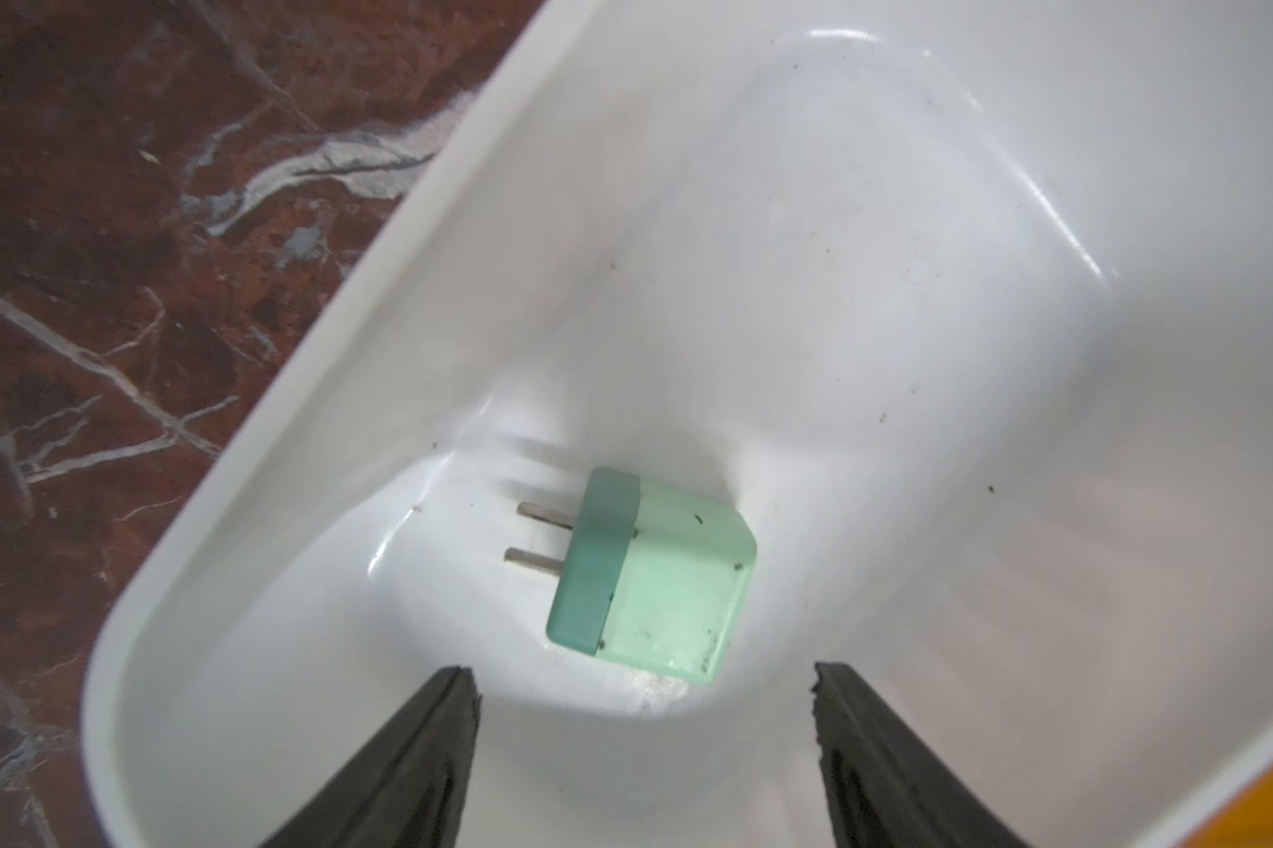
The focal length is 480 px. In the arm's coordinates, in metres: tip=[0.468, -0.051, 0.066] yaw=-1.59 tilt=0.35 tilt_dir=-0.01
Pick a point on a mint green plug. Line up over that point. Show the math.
Mint green plug: at (656, 572)
Going straight down, the gripper lands at: (643, 627)
Offset right in the picture ≈ 0.004 m
Offset up in the picture ≈ 0.013 m
Picture right, in the arm's axes = (cos(yaw), sin(yaw)) = (cos(-1.59), sin(-1.59)) = (-0.019, -1.000)
Picture up, in the arm's axes = (-sin(yaw), cos(yaw)) = (1.000, -0.019)
Move = offset right * picture right + offset up * picture up = 0.004 * (-0.019, -1.000) + 0.013 * (1.000, -0.019) = (0.013, -0.004) m
Target = tip + move = (0.468, -0.051) + (0.013, -0.004) = (0.481, -0.055) m
Distance to move = sqrt(0.013^2 + (-0.004)^2) = 0.014 m
Lined up to begin with (within 0.02 m)? 0.014 < 0.02, so yes
